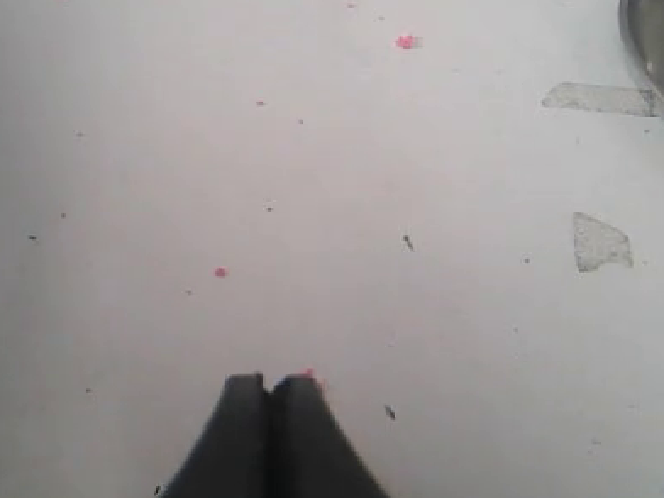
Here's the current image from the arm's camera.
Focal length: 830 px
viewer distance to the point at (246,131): 0.35 meters
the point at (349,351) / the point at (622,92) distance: 0.20 meters
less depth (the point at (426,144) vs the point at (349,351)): the point at (349,351)
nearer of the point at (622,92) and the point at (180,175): the point at (180,175)
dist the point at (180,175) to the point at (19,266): 0.07 meters
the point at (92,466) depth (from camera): 0.24 meters
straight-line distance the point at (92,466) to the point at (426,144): 0.19 meters
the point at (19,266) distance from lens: 0.29 meters
